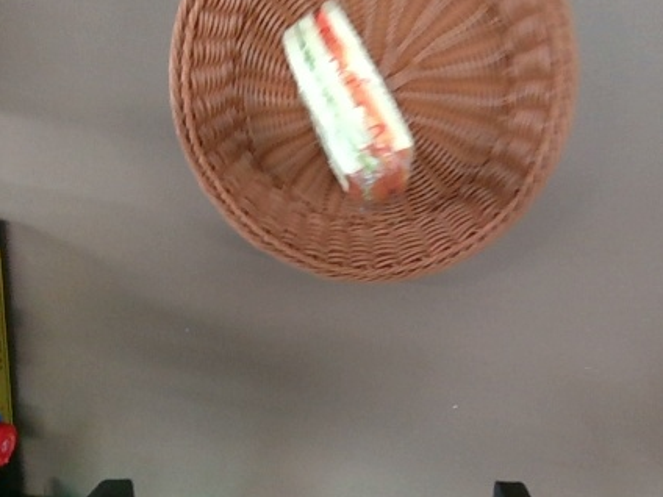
Prompt: 20 centimeters — is the basket at pixel 485,211 closer than that to the camera?
[A] No
[B] Yes
Response: A

Prompt: 30 centimeters — is the surface at 457,230 closer than that to the camera?
[A] Yes
[B] No
Response: B

Prompt: 80 centimeters — is the sandwich at pixel 347,103 closer than that to the camera?
[A] Yes
[B] No
Response: A

Prompt: 30 centimeters — is the surface at 419,233 closer than that to the camera?
[A] No
[B] Yes
Response: A

Prompt: 40 centimeters — is the surface at 118,77 closer than that to the camera?
[A] Yes
[B] No
Response: B

Prompt: 120 centimeters — is the surface at 68,452 closer than that to the camera?
[A] Yes
[B] No
Response: A

Prompt: Distance of the sandwich at pixel 347,103 relative to the basket at pixel 485,211?
[A] 15 centimeters
[B] 27 centimeters
Response: A

